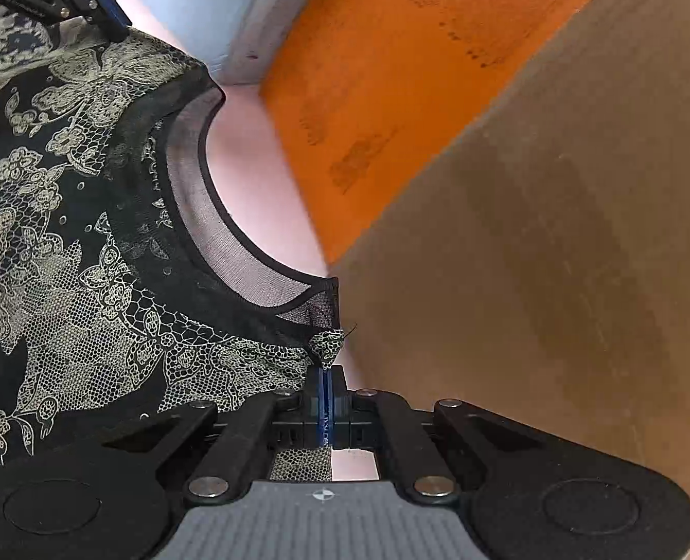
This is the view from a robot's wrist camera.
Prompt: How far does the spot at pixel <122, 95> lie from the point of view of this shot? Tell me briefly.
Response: From where the picture was taken, the spot at pixel <122, 95> is about 22.8 cm away.

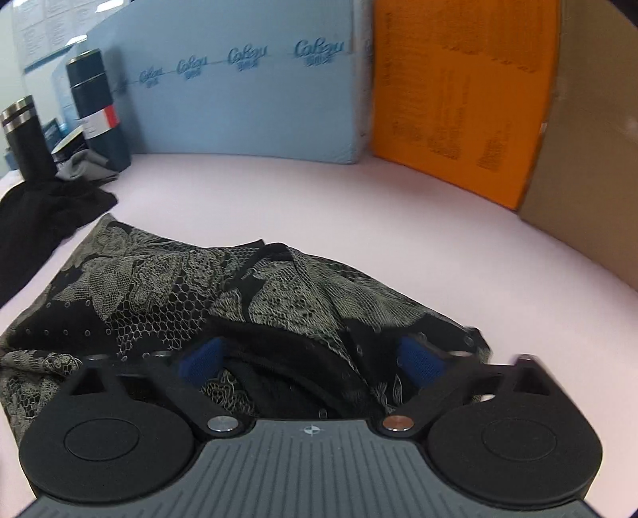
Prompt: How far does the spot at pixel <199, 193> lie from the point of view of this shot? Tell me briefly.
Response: From where the picture was taken, the spot at pixel <199, 193> is about 37.1 cm away.

